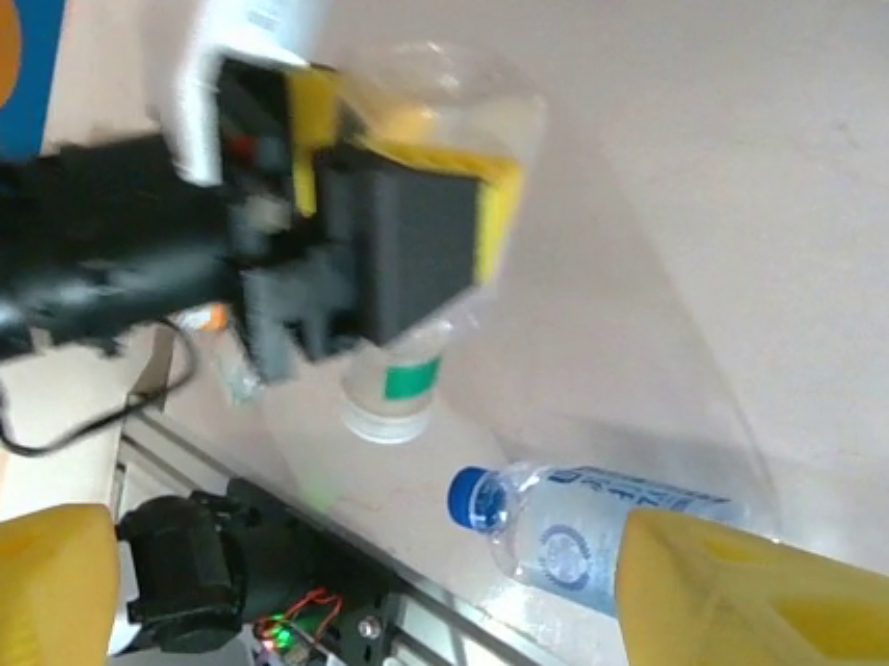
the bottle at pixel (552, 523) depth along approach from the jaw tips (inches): 8.1
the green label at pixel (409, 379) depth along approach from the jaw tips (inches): 7.5
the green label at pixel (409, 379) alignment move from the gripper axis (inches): 0.7 right, 4.4 down
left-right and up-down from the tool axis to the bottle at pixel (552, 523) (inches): 3.4 right, 7.9 down
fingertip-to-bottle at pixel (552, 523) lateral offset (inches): 3.4 right
